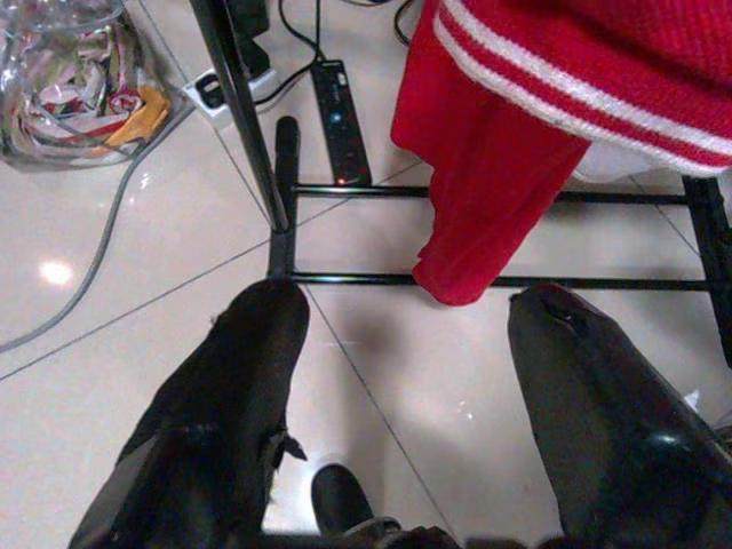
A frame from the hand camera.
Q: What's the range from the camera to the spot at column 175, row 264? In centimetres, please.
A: approx. 70.2 centimetres
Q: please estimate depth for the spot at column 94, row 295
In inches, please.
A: approx. 26.8 inches
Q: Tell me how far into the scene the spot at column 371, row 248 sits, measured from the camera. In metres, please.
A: approx. 0.731 metres
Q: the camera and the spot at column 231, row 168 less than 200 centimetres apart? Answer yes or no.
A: yes
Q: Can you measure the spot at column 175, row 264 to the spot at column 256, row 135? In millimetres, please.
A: approx. 342 millimetres
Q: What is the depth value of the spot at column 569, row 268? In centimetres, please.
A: approx. 73.7 centimetres
